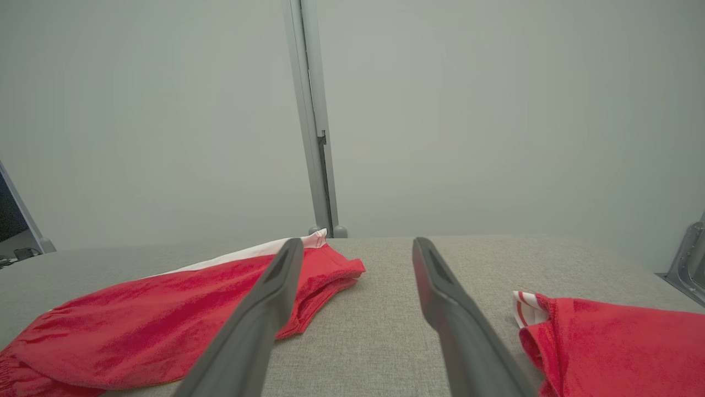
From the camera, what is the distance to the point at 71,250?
1.651 ft

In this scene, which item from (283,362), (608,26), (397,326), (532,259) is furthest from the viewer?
(608,26)

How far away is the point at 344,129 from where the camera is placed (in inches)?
26.27

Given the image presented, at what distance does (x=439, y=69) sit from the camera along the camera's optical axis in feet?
1.944

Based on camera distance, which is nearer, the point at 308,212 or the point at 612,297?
the point at 612,297

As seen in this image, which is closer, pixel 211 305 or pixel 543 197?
pixel 211 305

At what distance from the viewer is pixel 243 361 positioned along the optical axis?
6.0 cm

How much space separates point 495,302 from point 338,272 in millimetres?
163

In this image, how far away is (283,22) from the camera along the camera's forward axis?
584 millimetres

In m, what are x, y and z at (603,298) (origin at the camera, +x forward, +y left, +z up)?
(0.268, -0.255, -0.078)

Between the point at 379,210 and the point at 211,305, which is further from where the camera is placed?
the point at 379,210

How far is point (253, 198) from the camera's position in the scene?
2.518 ft

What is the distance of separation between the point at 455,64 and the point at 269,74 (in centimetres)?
41.9

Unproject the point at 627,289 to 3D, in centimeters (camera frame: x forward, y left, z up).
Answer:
(28.3, -29.7, -7.3)

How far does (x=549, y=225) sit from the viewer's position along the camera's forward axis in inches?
27.97

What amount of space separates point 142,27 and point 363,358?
33.31 inches

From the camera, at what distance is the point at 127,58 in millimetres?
641

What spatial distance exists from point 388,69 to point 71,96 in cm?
83.5

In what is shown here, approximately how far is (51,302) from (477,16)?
0.849m

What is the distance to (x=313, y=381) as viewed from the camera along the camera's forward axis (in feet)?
0.669

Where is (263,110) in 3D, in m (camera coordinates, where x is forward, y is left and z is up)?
(0.666, 0.219, 0.272)

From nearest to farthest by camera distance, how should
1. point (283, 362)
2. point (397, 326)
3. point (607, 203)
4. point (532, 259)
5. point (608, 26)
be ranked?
point (283, 362), point (397, 326), point (532, 259), point (608, 26), point (607, 203)

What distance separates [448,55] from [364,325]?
1.936 feet
